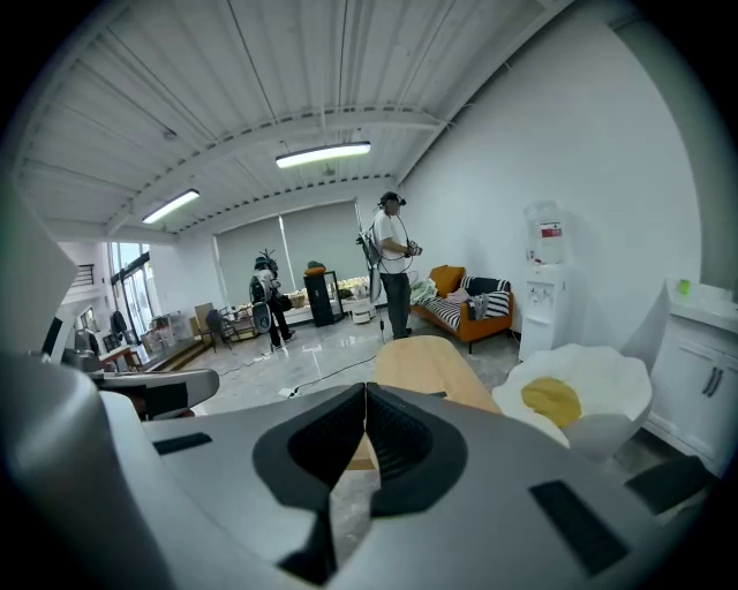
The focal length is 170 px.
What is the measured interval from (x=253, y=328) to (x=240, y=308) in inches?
24.72

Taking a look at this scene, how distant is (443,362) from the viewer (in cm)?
87.0

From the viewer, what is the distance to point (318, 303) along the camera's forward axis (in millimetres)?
3340

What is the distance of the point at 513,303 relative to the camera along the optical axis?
152.5cm

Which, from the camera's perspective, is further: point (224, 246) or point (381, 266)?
point (224, 246)

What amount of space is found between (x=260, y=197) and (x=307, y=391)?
3.701m

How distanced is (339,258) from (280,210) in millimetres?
1642

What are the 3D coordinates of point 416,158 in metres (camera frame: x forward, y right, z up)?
(2.338, 0.794, 2.316)

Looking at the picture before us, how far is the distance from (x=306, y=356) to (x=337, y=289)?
1.674m

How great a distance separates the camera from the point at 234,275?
3393mm

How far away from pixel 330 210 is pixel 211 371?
403.0 cm

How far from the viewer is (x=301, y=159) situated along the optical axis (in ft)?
5.500

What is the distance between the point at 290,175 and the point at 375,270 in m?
2.407

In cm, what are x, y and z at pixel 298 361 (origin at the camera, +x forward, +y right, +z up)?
(208.4, -90.2, -79.3)

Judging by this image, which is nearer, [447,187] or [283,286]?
[447,187]

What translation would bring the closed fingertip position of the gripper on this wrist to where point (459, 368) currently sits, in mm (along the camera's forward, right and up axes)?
(677, 464, -291)

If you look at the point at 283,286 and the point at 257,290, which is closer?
the point at 257,290

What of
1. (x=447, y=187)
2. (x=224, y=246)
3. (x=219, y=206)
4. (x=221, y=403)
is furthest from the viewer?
(x=224, y=246)

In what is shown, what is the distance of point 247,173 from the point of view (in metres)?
2.005

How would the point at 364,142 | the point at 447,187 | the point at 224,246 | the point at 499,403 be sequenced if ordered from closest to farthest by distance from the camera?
the point at 499,403 → the point at 364,142 → the point at 447,187 → the point at 224,246

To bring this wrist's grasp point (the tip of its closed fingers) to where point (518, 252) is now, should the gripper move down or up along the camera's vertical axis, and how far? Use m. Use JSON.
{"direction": "up", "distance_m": 0.506}

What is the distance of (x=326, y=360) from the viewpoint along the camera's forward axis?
2.018m

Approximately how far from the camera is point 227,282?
3380mm

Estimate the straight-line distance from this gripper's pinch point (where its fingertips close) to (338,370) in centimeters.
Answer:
182.4

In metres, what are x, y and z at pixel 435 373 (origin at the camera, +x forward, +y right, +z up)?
(0.792, 0.331, -0.368)

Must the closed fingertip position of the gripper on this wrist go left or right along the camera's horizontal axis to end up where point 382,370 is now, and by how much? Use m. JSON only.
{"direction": "right", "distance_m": 0.084}

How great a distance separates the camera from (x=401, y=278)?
1863 millimetres
